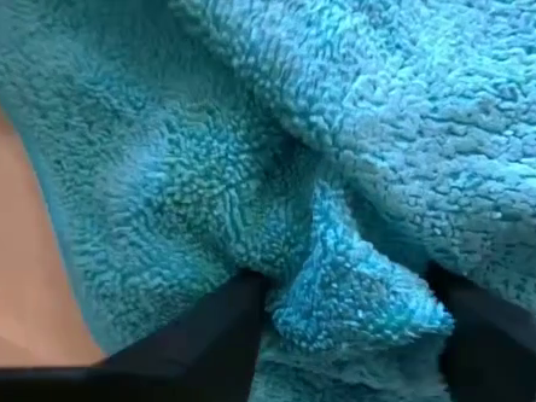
In my own camera frame, to point at the teal-blue microfiber towel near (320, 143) I have to go up.
